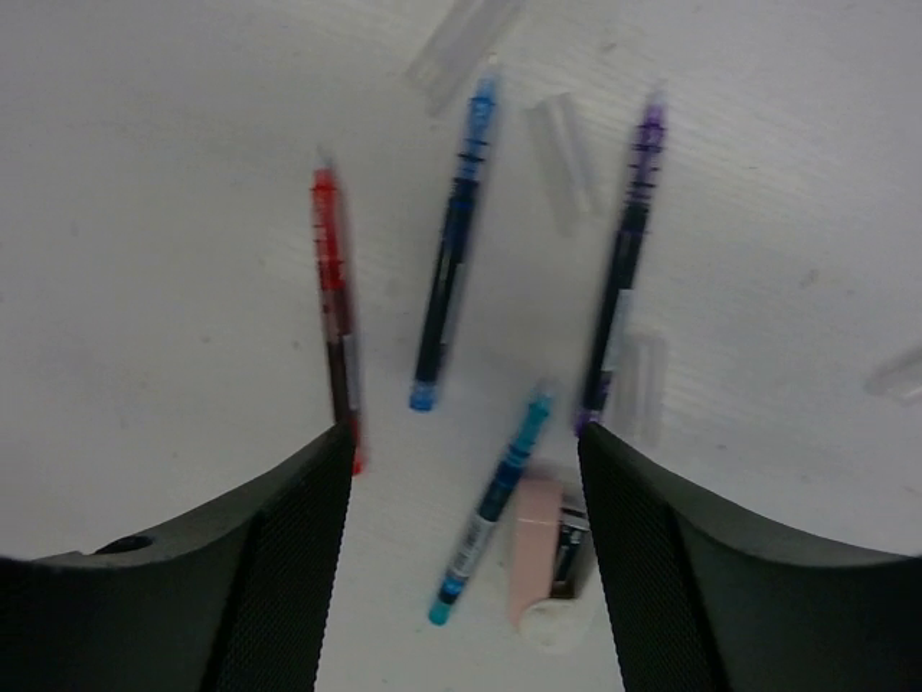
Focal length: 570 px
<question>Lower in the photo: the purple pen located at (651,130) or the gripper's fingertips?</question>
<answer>The gripper's fingertips</answer>
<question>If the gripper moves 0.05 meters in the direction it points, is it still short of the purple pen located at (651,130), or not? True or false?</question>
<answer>True</answer>
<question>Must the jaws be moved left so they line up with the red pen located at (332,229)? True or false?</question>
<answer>True</answer>
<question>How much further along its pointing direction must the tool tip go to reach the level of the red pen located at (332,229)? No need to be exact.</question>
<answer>0.08 meters</answer>
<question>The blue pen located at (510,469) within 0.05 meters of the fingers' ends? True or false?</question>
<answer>False</answer>
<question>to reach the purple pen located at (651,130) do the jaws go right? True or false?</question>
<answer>True</answer>
